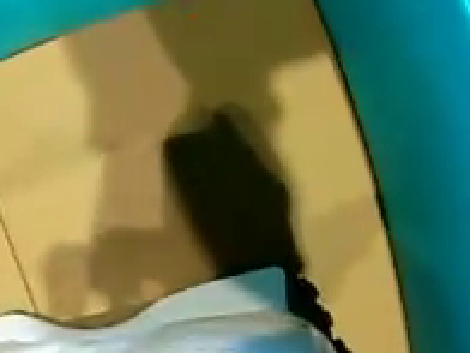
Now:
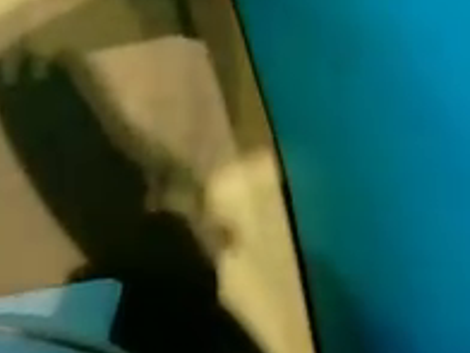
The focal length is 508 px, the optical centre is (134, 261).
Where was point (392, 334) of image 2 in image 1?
[443, 299]
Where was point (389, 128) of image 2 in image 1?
[443, 200]
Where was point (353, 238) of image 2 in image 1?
[421, 242]
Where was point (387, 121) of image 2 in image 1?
[442, 196]
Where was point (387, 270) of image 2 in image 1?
[440, 265]
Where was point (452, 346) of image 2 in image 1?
out of view
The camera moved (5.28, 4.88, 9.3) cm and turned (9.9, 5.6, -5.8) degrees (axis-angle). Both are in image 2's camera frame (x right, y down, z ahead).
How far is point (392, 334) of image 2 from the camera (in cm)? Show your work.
Match in image 1: (443, 299)
Lens distortion: too large to triangulate
Depth ≈ 12.2 cm
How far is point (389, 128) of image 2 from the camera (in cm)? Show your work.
Match in image 1: (443, 200)
Lens distortion: too large to triangulate
Depth ≈ 10.0 cm
